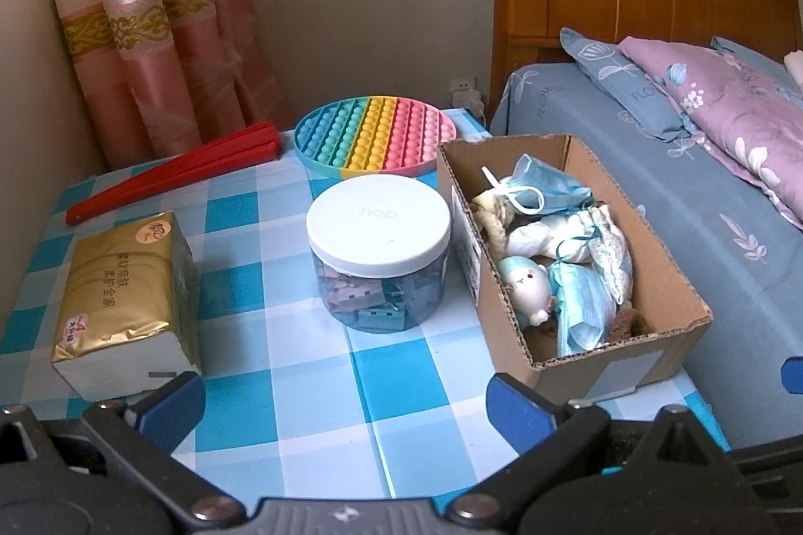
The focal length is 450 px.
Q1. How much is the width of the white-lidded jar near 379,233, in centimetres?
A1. 8.9 centimetres

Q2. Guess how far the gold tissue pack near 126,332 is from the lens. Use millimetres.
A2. 256 millimetres

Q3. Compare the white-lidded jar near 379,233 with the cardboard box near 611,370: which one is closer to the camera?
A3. The cardboard box

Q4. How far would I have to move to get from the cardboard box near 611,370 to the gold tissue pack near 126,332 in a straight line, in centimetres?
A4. 29.8 centimetres

